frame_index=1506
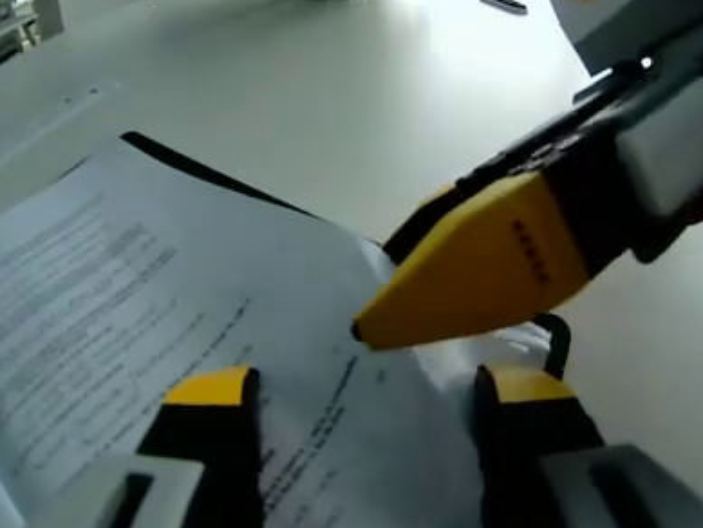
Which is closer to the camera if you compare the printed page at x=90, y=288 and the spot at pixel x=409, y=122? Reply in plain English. Pretty sure it's the printed page at x=90, y=288.
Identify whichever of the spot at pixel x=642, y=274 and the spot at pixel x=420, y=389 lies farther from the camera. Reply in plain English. The more distant is the spot at pixel x=642, y=274.
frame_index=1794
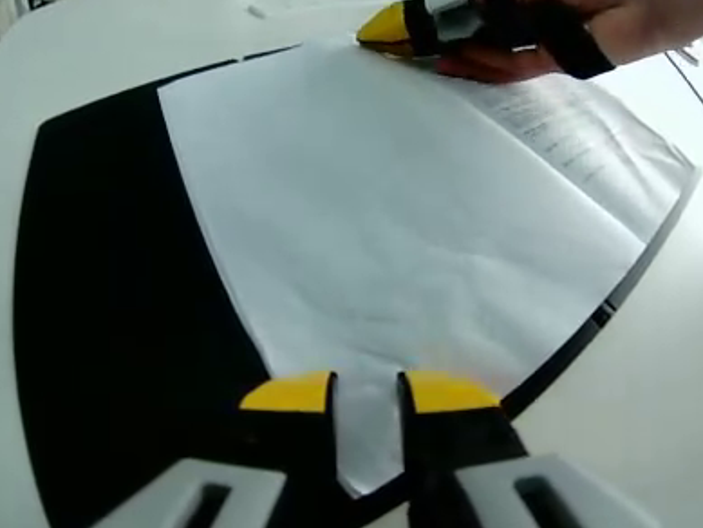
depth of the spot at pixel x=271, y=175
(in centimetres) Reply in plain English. I'd estimate 19 centimeters.
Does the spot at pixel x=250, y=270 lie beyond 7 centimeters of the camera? yes
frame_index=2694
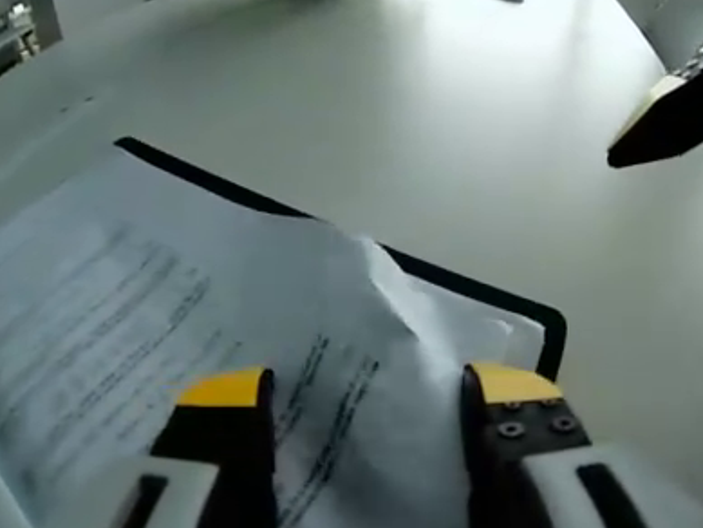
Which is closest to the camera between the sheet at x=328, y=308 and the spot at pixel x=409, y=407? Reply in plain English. Pretty sure it's the spot at pixel x=409, y=407.
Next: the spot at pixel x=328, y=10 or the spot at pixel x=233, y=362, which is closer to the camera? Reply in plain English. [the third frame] Going with the spot at pixel x=233, y=362.
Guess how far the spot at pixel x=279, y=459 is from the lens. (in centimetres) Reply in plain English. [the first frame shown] It's roughly 11 centimeters from the lens.
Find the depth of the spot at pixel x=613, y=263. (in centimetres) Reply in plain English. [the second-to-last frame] The spot at pixel x=613, y=263 sits about 16 centimeters away.
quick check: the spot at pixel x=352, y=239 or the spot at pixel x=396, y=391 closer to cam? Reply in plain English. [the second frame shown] The spot at pixel x=396, y=391 is nearer the lens.
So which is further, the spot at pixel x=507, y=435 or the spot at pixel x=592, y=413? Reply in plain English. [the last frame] The spot at pixel x=592, y=413, by depth.
